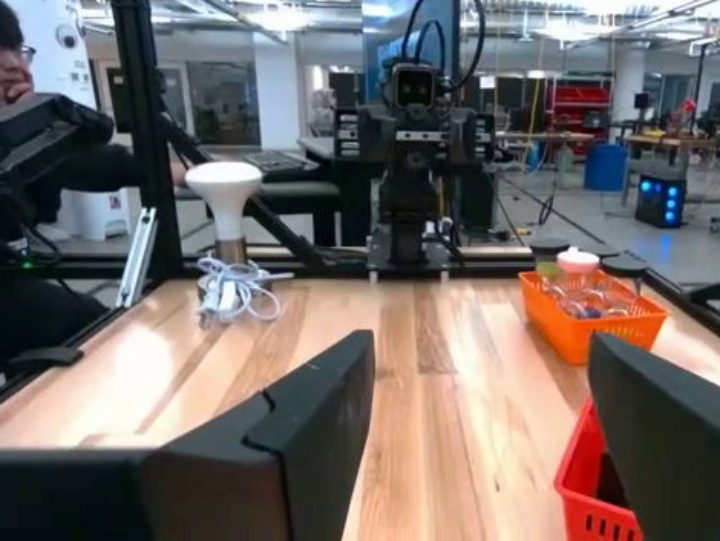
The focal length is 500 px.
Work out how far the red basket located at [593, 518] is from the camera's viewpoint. In this image, the depth of the red basket located at [593, 518] is roughly 26.3 cm.
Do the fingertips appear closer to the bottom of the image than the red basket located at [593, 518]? No.
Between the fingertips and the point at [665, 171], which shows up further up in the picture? The point at [665, 171] is further up in the picture.
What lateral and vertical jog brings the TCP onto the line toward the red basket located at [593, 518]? In the plane at right angles to the fingers, the tool must move to align with the red basket located at [593, 518] by 7.3 cm right and 16.2 cm down.
